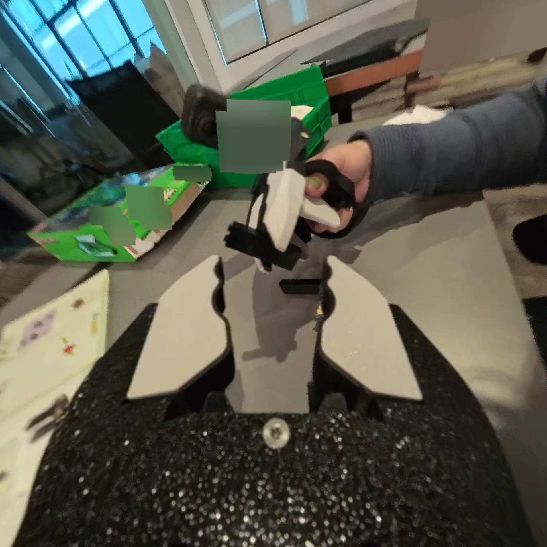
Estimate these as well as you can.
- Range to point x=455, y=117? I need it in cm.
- about 24.0 centimetres
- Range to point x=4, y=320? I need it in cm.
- about 41.0 centimetres
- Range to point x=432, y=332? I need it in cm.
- about 18.4 centimetres
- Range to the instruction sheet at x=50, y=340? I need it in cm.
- about 32.4 centimetres
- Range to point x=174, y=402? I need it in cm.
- about 6.0 centimetres
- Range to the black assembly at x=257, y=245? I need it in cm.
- about 14.4 centimetres
